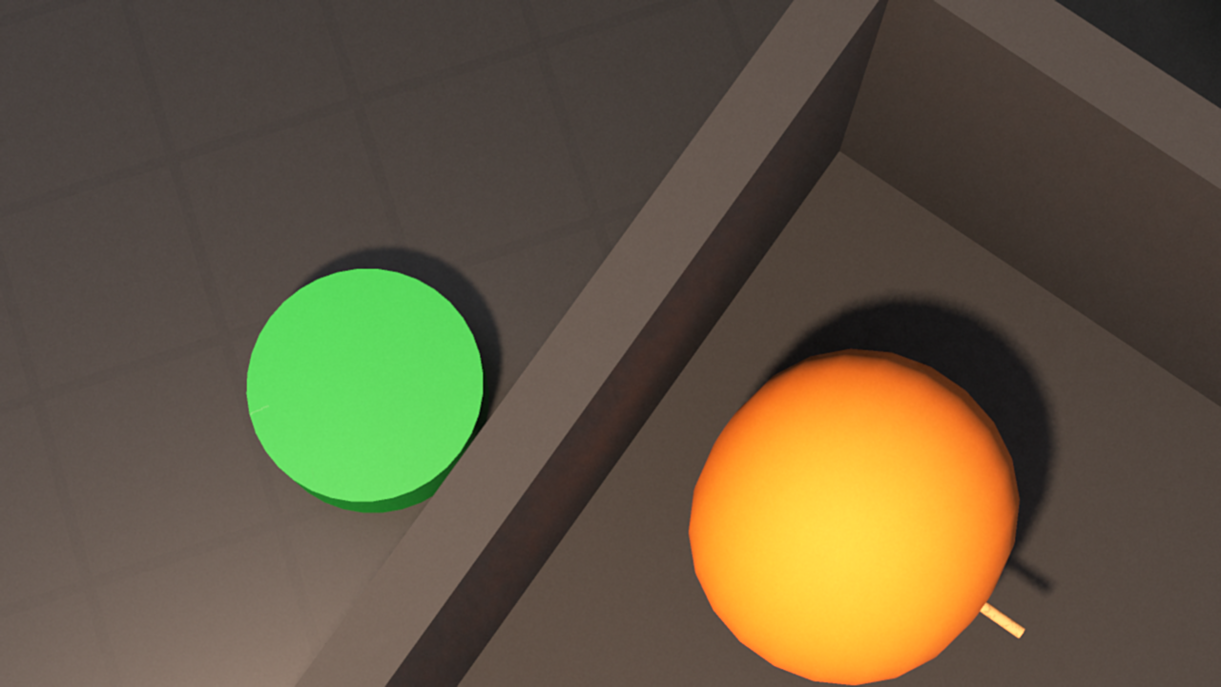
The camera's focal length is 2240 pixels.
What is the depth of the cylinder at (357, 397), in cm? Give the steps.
True size: about 5.3 cm
Endpoints: (296, 482), (435, 291)
Size in pixels = sqrt((435 - 296)^2 + (482 - 291)^2) = 236 px
Depth = focal length * true size / size in pixels = 2240 * 5.3 / 236 = 50.3 cm
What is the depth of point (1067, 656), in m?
0.508
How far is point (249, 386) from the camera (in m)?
0.503
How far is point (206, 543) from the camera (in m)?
0.518
